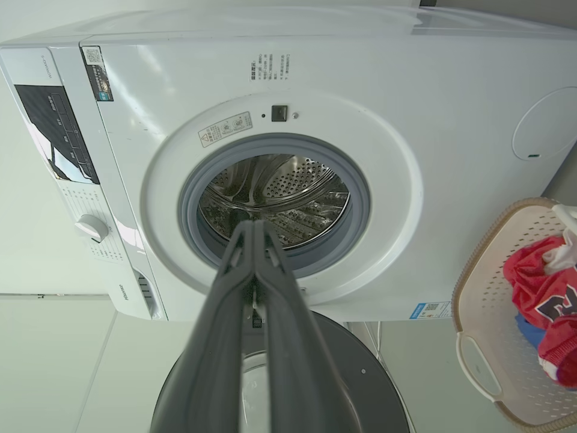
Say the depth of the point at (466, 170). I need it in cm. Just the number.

48.9

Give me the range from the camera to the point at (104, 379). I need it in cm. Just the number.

116.8

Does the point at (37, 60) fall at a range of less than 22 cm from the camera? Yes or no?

No.

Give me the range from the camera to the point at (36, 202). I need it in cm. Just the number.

111.2

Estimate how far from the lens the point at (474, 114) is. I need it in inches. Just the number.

16.9

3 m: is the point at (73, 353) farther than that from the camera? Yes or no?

No.

